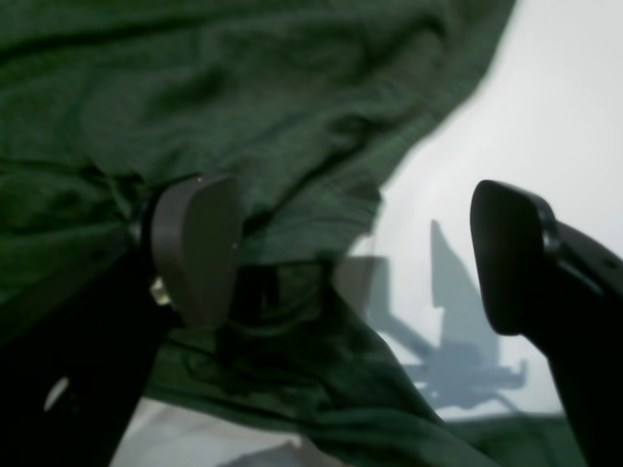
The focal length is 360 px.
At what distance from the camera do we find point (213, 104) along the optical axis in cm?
15.3

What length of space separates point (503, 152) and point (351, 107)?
0.299 feet

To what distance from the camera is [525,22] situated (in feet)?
0.547

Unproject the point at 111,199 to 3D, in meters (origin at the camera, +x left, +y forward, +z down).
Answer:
(0.078, 0.151, -0.013)

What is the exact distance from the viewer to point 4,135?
15.5 cm

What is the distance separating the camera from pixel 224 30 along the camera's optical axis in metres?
0.172

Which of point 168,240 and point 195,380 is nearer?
point 168,240

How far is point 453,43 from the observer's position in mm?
168

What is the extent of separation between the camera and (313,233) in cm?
14.5

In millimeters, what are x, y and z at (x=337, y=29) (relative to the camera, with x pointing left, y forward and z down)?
(-12, 165, -95)

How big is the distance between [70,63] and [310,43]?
99 millimetres

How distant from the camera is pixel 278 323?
150mm

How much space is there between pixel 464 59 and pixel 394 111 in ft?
0.215

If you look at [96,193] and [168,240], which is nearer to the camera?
[168,240]

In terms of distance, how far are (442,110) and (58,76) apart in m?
0.166

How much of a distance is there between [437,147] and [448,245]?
52mm

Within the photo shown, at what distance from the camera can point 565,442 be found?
181 mm

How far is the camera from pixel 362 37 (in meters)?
0.165

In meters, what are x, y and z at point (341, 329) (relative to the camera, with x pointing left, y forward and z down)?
(-0.013, 0.150, 0.040)

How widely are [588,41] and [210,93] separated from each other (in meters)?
0.186
